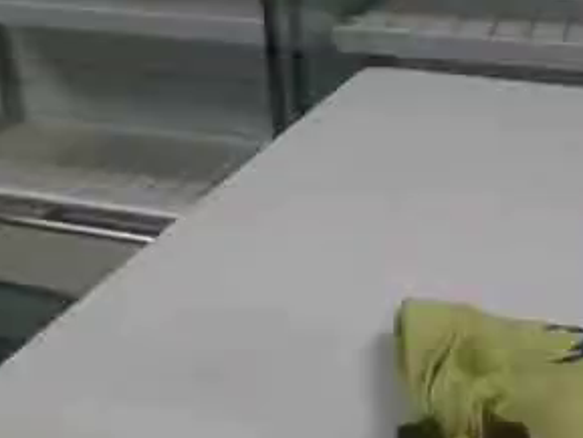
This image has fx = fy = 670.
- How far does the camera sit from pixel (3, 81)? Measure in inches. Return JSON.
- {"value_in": 72.0}
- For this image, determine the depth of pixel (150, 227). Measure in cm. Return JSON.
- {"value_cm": 135.1}
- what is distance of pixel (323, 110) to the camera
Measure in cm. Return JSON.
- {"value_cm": 54.6}
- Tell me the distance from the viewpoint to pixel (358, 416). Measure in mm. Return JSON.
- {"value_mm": 236}
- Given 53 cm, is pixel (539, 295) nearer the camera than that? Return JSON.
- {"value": true}
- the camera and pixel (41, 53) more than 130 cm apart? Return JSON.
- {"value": true}
